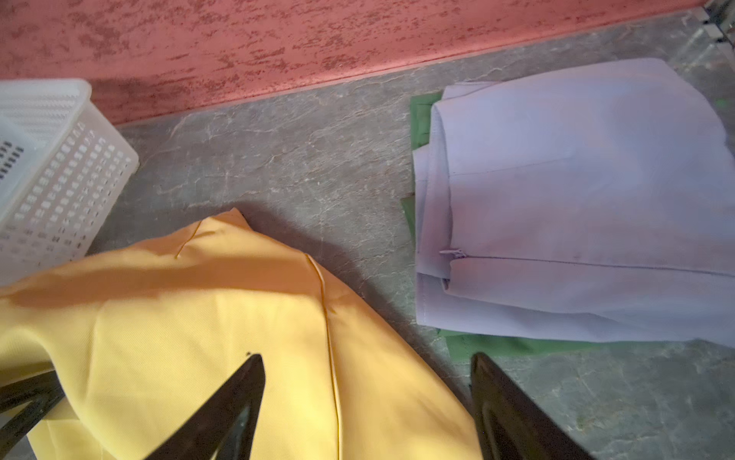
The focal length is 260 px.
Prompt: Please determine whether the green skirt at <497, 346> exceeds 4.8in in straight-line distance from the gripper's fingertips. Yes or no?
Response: yes

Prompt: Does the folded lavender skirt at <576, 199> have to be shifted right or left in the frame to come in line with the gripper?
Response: left

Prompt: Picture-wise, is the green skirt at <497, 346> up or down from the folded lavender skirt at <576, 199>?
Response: down

